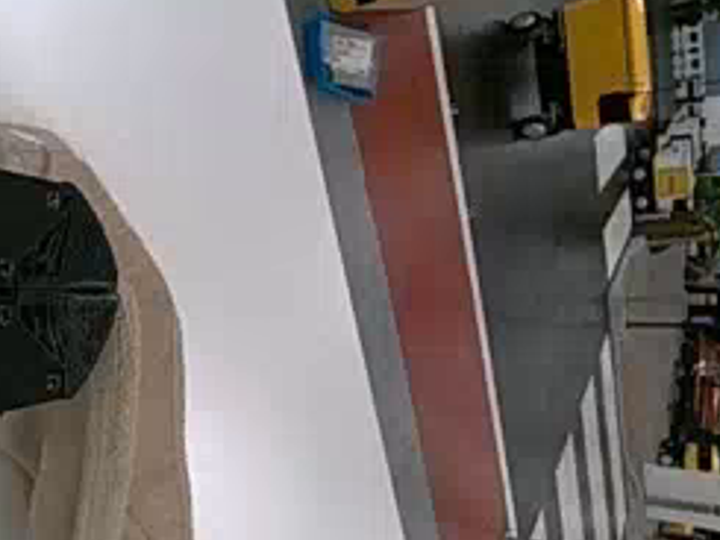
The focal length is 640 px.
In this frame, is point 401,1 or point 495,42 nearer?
point 401,1

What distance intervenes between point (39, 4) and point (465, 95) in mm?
3170

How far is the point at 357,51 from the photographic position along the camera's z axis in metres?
2.074

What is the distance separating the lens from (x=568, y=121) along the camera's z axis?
403.8cm

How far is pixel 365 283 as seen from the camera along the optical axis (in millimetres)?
2328

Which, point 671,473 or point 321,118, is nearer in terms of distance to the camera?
point 321,118

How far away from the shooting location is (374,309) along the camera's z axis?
2377 mm

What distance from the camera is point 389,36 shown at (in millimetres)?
2585

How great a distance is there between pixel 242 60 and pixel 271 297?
19.8cm

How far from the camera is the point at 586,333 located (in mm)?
5626

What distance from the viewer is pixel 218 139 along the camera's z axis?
0.492 metres

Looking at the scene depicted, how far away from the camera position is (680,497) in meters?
7.138

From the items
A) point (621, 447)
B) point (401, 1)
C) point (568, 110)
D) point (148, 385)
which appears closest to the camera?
point (148, 385)

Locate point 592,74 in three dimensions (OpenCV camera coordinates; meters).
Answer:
(1.337, -1.130, 3.777)

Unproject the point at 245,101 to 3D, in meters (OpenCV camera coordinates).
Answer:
(-0.095, -0.138, 0.522)

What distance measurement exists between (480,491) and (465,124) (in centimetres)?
190.1

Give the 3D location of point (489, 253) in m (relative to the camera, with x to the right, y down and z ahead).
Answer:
(0.711, -0.088, 3.577)

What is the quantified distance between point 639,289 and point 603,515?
2996 millimetres

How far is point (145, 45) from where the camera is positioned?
43.3 centimetres

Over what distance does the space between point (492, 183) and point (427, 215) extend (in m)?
0.976

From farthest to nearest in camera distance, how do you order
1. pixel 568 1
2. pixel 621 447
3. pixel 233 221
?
pixel 621 447
pixel 568 1
pixel 233 221

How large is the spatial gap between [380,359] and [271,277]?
1882 millimetres

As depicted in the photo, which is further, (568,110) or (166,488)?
(568,110)
